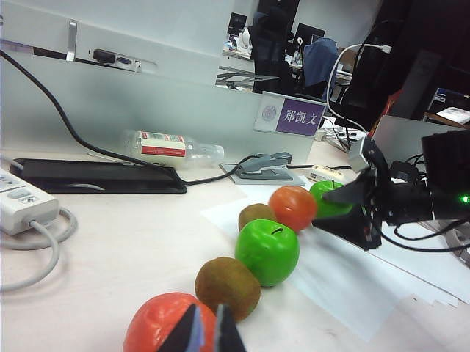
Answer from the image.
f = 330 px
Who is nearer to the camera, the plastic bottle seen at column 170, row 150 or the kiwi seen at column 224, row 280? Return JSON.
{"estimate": "kiwi"}
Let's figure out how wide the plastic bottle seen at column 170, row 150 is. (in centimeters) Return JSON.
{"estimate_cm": 6.1}
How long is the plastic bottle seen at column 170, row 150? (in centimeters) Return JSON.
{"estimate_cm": 19.9}
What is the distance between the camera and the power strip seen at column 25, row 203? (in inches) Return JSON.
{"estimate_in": 15.0}
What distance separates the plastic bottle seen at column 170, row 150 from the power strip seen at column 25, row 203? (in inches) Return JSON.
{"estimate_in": 11.0}
